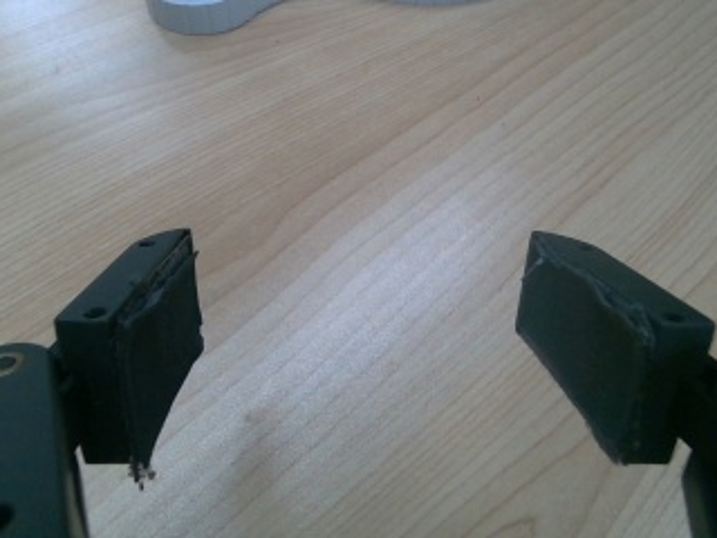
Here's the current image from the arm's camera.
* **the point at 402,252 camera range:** 18.2 centimeters.
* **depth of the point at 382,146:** 20.8 centimeters.
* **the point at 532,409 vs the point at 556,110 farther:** The point at 556,110.
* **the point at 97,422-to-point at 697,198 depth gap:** 13.3 centimeters.
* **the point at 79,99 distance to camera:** 20.9 centimeters.
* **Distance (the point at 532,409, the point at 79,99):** 22.2 centimeters.
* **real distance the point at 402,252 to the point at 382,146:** 5.3 centimeters.
